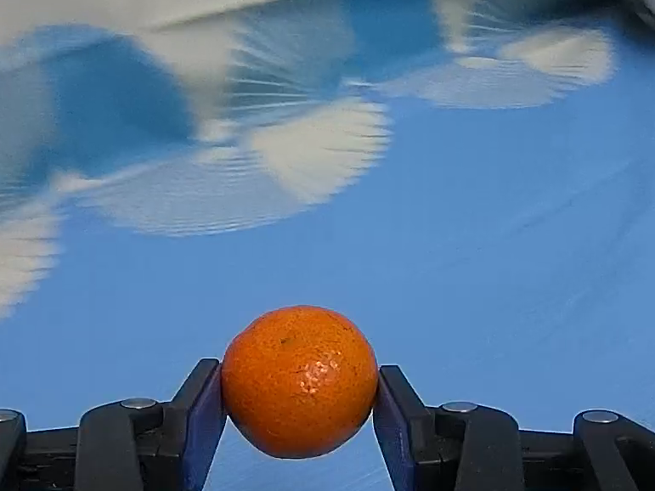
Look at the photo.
[request] Could you figure out which of the mandarin and the blue sheet located at (629, 243) is farther away?
[reply] blue sheet
[request] the mandarin, width
I need it in centimeters. Leave out the unit.
[reply] 3.3
[request] Tell me the distance between the mandarin located at (299, 373) and the blue sheet located at (629, 243). I need it in centimeters. Leave out the unit.
[reply] 32.9
